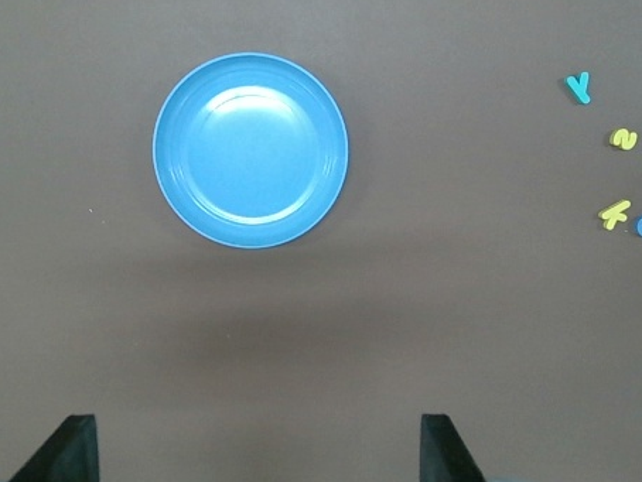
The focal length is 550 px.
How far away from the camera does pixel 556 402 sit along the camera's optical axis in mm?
657

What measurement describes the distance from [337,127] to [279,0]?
0.142 metres

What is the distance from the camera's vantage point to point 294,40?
0.553m

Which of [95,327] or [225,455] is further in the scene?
[225,455]

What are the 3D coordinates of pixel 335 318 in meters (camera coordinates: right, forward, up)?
(0.016, 0.617, -0.086)

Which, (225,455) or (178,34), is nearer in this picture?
(178,34)

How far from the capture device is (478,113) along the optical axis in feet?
1.907

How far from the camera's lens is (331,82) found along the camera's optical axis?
56.4cm

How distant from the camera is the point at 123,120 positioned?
1.827 feet

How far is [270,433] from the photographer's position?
0.641 meters

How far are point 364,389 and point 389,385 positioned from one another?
30mm

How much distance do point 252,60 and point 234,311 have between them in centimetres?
26.9

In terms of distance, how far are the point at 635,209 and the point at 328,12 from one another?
398 millimetres

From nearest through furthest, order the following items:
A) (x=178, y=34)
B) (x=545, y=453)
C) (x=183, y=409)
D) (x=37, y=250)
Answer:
(x=178, y=34)
(x=37, y=250)
(x=183, y=409)
(x=545, y=453)

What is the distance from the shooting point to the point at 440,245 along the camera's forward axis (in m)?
0.608

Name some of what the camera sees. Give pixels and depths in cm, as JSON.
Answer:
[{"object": "blue plate", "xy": [252, 150], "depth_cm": 56.5}]

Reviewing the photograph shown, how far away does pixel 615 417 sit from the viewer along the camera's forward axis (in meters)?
0.667

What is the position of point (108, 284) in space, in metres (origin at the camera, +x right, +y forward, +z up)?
(-0.234, 0.592, -0.048)
